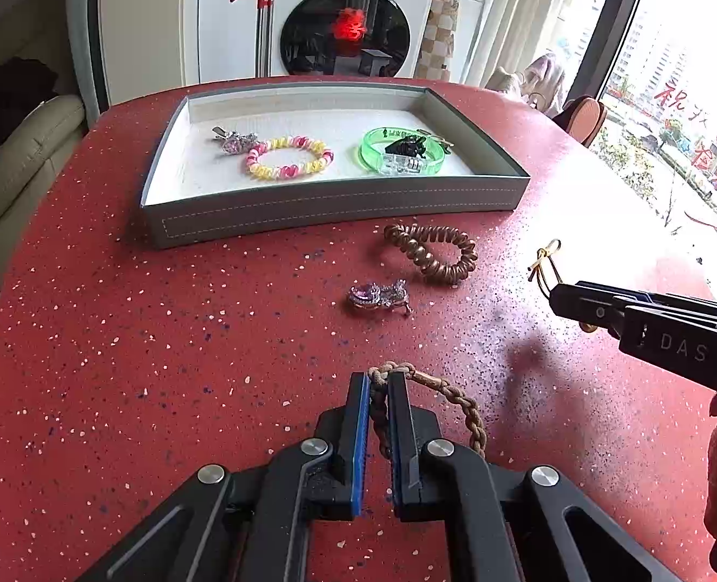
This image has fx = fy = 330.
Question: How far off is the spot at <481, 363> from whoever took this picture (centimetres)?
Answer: In this image, the depth of the spot at <481, 363> is roughly 17.0cm.

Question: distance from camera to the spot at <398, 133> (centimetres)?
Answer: The camera sees the spot at <398, 133> at a depth of 29.7cm.

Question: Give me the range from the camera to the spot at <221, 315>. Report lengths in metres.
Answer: The range from the camera to the spot at <221, 315> is 0.171m.

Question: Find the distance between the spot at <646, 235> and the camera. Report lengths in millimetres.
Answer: The spot at <646, 235> is at a depth of 298mm.

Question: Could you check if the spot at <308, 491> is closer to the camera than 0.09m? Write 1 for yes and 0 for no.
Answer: 1

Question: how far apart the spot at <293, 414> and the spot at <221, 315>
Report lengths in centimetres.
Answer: A straight line from the spot at <293, 414> to the spot at <221, 315> would be 6.8cm long.

